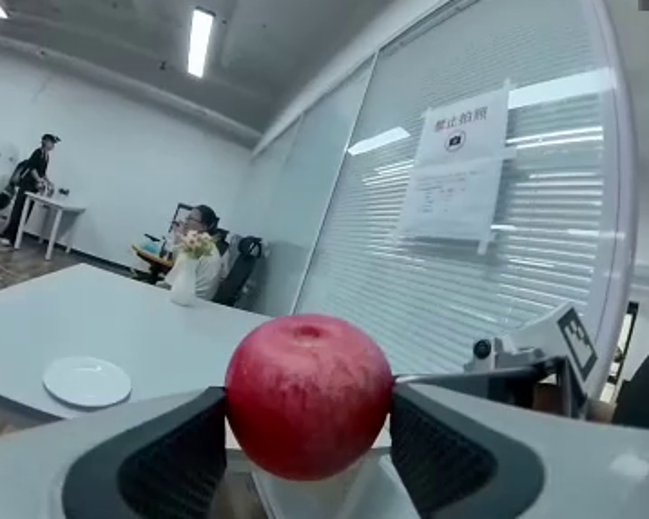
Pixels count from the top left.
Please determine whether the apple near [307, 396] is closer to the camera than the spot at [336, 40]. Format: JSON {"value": true}
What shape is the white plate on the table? Round
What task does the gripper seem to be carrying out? Picking up or moving an apple
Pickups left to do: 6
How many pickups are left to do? There are 6 pickups left to do.
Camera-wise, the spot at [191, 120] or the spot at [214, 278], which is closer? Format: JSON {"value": "spot at [214, 278]"}
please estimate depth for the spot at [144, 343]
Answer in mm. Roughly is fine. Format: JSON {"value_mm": 619}
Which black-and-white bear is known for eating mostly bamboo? The giant panda
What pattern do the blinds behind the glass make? They make a pattern of thin horizontal stripes.
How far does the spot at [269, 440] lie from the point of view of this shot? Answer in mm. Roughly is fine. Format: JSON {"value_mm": 77}
